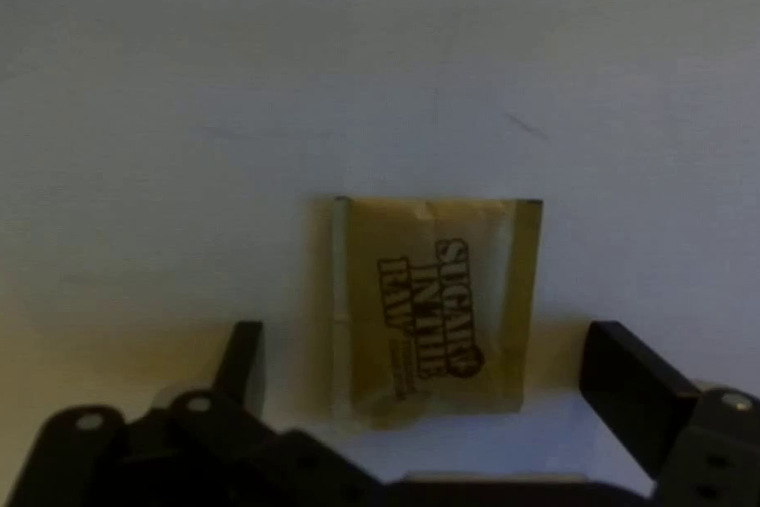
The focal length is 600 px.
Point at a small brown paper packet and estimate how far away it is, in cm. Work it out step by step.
Pixel: (433, 257)
Edge pixels: (435, 413), (437, 199)
Apparent span = sqrt((437 - 435)**2 + (413 - 199)**2) = 214 px
Physical span ~ 5.6 cm
Distance from the camera = focal length * physical span / apparent span = 600 * 5.6 / 214 = 15.7 cm
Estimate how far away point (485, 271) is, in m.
0.149
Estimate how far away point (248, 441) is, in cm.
9.9
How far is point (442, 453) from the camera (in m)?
0.166
